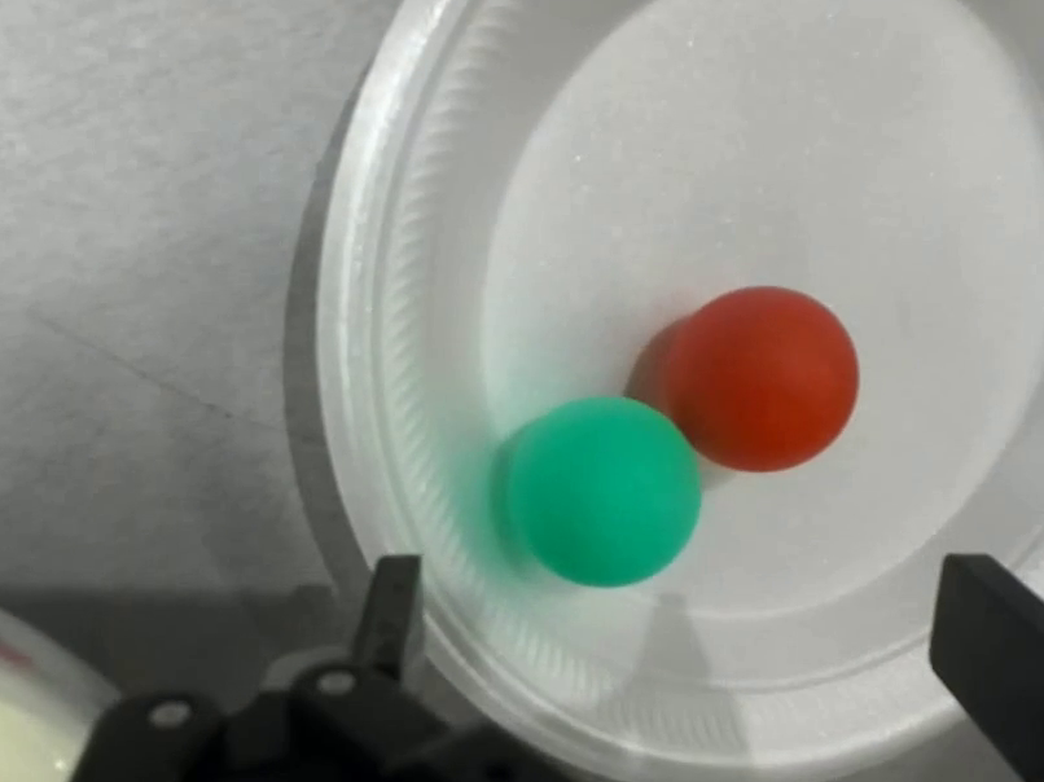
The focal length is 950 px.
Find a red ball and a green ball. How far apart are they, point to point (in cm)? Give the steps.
Red ball: pixel (759, 377), depth ~ 19.3 cm
Green ball: pixel (605, 493), depth ~ 19.3 cm
Offset in the image plane ~ 3.9 cm
Depth offset = 19.3 - 19.3 = 0.0 cm
Straight-line distance = sqrt(offset in the image plane**2 + depth offset**2) = sqrt(3.9**2 + 0.0**2) = 3.9 cm
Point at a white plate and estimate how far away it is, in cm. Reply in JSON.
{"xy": [784, 165], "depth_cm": 21.4}
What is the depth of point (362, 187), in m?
0.169
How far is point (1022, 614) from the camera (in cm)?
13.3
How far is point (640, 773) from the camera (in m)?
0.219
